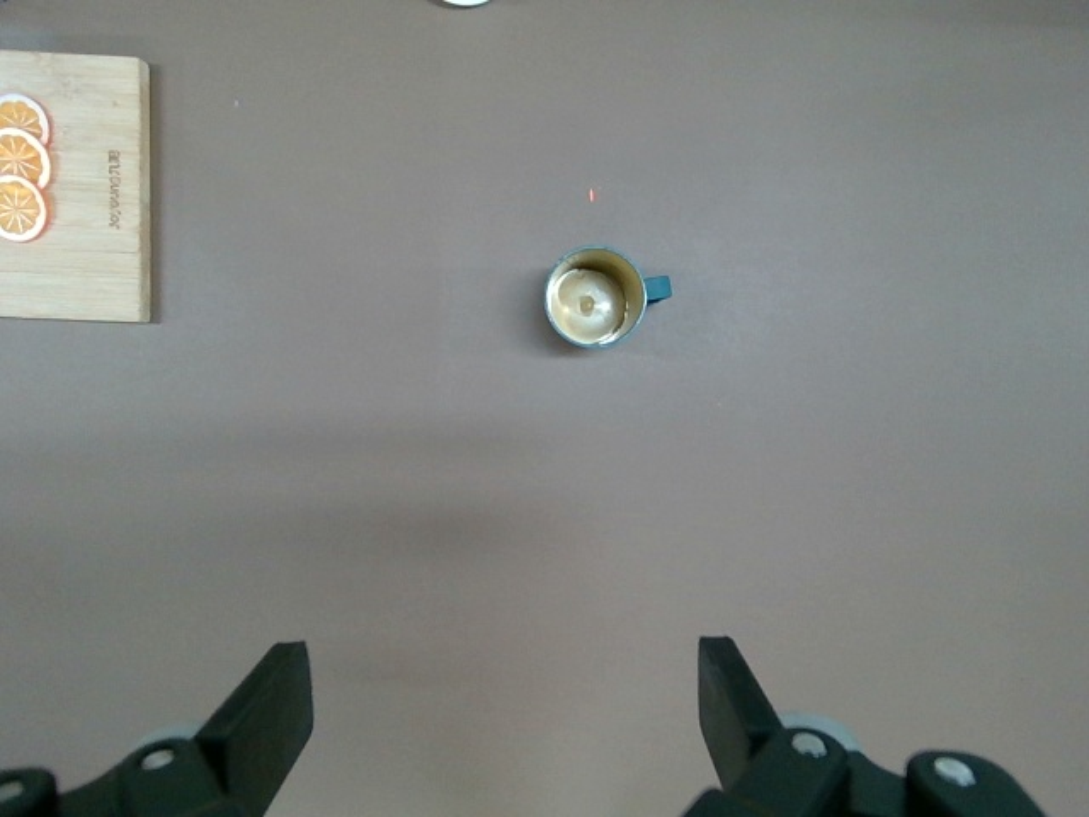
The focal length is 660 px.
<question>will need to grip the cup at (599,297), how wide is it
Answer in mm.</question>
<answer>89mm</answer>
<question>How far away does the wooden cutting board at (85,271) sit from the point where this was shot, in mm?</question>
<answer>596mm</answer>
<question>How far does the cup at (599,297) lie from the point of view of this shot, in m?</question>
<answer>0.609m</answer>
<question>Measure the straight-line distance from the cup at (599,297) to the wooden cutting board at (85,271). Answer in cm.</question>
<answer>47.1cm</answer>
